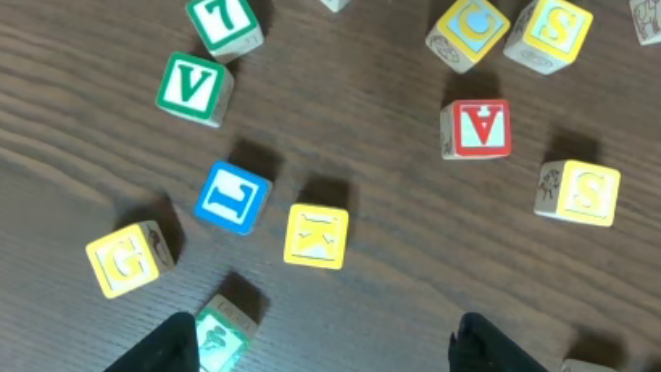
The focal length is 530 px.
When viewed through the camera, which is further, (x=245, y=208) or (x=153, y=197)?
(x=153, y=197)

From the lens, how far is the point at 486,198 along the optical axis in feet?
0.98

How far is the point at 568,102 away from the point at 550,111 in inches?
0.47

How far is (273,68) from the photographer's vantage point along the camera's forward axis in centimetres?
29.8

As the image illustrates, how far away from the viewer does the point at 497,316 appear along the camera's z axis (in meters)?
0.30

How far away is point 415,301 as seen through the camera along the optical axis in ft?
0.98

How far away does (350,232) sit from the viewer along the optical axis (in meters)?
0.30

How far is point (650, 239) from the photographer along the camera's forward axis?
302mm

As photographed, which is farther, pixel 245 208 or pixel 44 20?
pixel 44 20

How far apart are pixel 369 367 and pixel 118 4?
253mm

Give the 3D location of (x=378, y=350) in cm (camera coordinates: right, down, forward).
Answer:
(2.6, 9.2, 29.8)

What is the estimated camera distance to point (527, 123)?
0.989 ft

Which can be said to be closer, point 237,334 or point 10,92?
point 237,334

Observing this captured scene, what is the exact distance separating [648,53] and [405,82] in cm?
14.4

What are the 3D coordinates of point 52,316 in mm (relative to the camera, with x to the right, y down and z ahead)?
(-156, 73, 294)

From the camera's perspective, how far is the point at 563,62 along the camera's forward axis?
0.903 ft

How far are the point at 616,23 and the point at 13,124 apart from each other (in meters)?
0.35

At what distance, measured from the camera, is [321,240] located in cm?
26.7

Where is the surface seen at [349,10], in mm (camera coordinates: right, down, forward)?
(11, -102, 299)

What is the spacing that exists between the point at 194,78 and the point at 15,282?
0.513 feet

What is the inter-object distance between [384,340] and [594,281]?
12.4 cm
